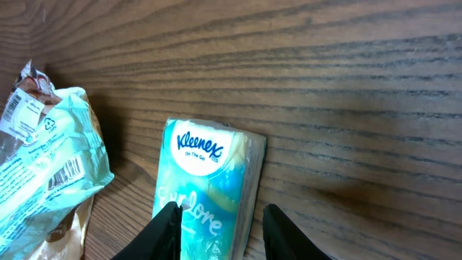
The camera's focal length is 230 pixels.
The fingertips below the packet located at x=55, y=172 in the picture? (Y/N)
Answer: Y.
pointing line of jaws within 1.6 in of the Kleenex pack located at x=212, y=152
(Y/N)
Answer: Y.
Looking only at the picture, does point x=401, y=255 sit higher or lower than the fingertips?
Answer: Lower.
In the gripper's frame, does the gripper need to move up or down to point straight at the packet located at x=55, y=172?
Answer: Down.
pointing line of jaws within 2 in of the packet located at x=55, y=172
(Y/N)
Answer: N.
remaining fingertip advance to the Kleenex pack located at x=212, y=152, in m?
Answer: Roughly 0.024 m.
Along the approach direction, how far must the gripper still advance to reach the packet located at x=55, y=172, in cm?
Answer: Roughly 5.7 cm.
